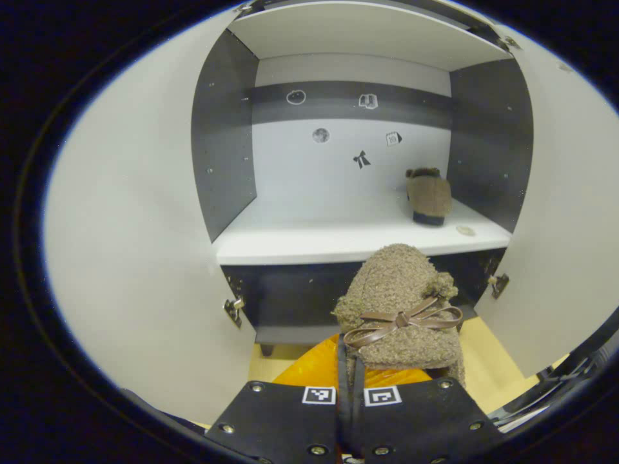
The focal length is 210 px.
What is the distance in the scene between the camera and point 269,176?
0.509 meters

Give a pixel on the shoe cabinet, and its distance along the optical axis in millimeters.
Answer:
(225, 148), 312 millimeters

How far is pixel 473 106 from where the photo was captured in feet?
0.887

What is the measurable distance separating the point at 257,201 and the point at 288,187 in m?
0.090

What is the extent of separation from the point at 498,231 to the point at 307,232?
353 millimetres

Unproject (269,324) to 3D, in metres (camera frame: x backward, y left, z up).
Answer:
(-0.358, 0.085, -0.201)

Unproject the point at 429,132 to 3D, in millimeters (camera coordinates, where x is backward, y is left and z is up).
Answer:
(-404, -294, 297)

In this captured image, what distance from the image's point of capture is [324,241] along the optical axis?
28.7 centimetres

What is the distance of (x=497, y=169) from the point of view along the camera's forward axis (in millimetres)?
259

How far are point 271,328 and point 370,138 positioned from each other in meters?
0.519

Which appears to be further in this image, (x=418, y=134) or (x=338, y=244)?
(x=418, y=134)

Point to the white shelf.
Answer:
[319,236]

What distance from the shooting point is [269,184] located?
0.521 m

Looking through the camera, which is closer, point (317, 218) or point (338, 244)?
point (338, 244)

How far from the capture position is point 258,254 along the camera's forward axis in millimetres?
271

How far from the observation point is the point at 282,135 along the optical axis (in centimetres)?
45.2

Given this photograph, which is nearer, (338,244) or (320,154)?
(338,244)

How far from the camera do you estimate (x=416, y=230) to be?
29.5 centimetres

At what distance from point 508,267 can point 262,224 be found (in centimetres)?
45.6
